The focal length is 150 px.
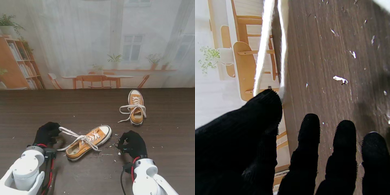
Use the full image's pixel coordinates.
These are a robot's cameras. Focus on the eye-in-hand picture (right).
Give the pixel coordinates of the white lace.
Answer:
(263, 45)

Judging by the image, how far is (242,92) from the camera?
16.27 inches

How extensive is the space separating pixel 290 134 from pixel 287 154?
6.4 cm

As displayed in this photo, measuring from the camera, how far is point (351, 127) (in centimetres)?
11.9

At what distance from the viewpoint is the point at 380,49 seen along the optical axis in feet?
0.400

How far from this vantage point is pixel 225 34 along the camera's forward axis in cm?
40.8

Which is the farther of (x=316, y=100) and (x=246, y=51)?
(x=246, y=51)

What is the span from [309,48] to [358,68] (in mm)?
112

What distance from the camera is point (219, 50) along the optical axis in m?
0.401

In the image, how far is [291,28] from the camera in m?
0.304

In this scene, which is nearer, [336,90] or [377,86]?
[377,86]

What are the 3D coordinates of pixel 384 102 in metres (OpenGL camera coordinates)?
(0.078, -0.005, -0.124)

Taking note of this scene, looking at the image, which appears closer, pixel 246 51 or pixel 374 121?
pixel 374 121

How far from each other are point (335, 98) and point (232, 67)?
319mm

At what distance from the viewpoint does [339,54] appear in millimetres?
172

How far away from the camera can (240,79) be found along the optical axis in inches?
16.22

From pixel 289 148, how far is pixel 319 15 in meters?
0.321

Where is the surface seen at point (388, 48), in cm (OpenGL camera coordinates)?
(7.4, 3.8, -11.5)
